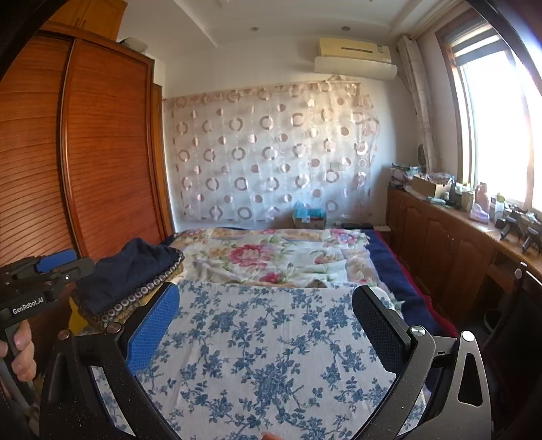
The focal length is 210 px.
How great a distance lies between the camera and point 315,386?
255 millimetres

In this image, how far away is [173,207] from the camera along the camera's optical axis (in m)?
2.334

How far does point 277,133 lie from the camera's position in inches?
76.51

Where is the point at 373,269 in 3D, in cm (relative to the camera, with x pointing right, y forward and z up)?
(54.4, 94.6, -23.5)

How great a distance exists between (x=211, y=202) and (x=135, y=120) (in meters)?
1.332

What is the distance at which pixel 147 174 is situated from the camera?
119.8 centimetres

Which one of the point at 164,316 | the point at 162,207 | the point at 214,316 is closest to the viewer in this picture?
the point at 164,316

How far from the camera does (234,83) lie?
182.2 centimetres

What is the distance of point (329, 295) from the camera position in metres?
0.475

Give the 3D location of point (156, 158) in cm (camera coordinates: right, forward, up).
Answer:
(-77.3, 128.6, 45.9)

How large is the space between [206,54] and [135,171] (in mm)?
1741

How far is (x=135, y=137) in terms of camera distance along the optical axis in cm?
103.8

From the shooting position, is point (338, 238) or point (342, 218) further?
point (342, 218)

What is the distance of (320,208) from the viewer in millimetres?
2108

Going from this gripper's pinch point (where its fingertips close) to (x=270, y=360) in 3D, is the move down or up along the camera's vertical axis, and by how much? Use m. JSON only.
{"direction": "down", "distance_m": 0.208}

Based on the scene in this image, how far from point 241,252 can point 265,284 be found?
401mm

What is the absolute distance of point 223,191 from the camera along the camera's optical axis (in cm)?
219.4

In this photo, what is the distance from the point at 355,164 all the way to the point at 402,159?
0.588 meters

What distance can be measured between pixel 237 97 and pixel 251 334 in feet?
7.021

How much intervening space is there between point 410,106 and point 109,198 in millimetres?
2773

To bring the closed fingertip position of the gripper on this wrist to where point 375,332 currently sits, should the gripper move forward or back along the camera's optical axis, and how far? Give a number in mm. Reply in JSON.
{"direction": "back", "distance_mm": 49}

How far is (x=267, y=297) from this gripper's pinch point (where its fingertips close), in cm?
38.6

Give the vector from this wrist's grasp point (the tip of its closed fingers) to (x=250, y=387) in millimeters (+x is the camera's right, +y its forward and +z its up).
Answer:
(-27, 133, -229)

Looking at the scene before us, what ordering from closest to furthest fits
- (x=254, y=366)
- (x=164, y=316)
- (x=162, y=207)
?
(x=164, y=316) < (x=254, y=366) < (x=162, y=207)

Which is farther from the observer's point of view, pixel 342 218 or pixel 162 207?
pixel 342 218

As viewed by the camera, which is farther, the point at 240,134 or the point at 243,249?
the point at 240,134

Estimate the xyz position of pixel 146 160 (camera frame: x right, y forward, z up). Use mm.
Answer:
(-792, 1180, 419)
